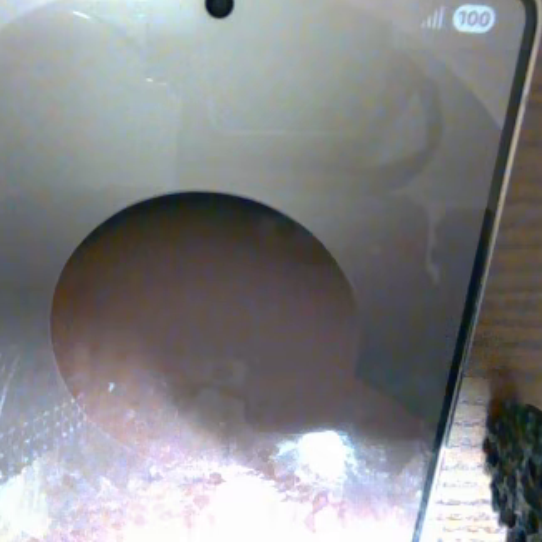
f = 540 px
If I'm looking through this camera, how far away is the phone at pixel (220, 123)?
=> 2.9 inches
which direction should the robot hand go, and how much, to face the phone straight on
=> left 0.1 inches and up 2.1 inches
